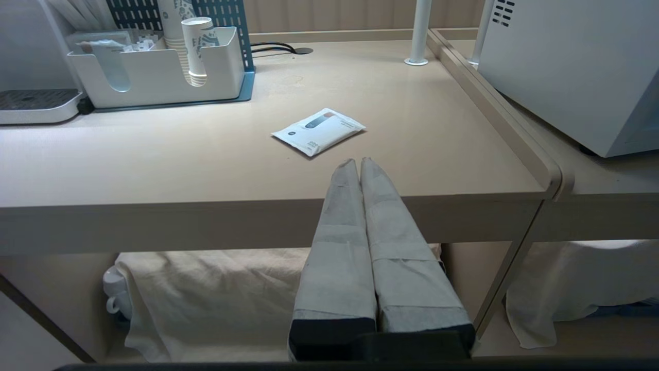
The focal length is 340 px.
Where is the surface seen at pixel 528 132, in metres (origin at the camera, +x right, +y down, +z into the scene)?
(0.292, -0.084, 0.490)

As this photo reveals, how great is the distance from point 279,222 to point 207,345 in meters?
0.504

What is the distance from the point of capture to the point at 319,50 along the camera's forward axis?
89.0 cm

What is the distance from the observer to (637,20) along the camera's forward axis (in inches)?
15.42

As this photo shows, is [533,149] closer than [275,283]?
Yes

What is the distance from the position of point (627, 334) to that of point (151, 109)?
116.1 centimetres

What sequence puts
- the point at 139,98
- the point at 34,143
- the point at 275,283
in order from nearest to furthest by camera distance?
the point at 34,143 → the point at 139,98 → the point at 275,283

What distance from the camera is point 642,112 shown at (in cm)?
41.3

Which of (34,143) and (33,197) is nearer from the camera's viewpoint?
(33,197)

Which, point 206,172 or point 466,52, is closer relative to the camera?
point 206,172

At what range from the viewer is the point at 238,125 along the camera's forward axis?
0.578m

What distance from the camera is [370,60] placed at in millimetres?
822

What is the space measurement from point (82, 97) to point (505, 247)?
0.803 m

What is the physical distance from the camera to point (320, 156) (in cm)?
50.0

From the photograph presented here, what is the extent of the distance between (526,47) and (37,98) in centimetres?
88.2

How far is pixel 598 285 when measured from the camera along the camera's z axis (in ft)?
2.375

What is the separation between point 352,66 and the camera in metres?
0.794

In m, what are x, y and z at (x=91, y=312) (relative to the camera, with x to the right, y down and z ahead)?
(-0.516, 0.266, 0.726)

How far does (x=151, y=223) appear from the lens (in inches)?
17.70

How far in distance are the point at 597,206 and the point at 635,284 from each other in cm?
45.8

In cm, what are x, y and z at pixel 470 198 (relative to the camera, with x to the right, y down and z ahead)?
(18.2, 1.1, 43.1)

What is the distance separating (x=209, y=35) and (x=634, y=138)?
0.672m

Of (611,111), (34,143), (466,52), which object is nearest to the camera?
(611,111)
